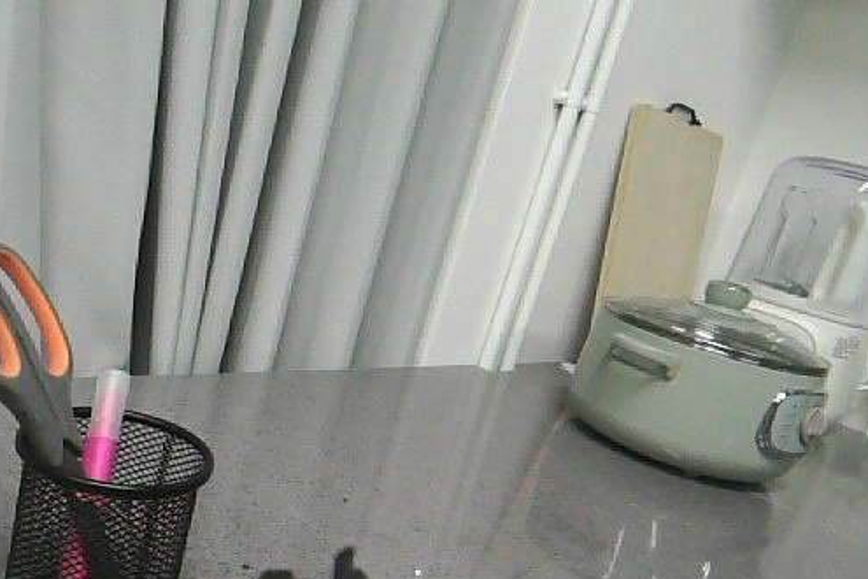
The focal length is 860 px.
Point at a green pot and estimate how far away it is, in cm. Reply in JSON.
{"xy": [695, 385], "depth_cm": 83.5}
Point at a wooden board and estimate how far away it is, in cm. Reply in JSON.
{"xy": [668, 167], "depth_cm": 120.1}
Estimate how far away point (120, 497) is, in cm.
36.7
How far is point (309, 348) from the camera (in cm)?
92.9
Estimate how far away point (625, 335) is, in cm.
87.3
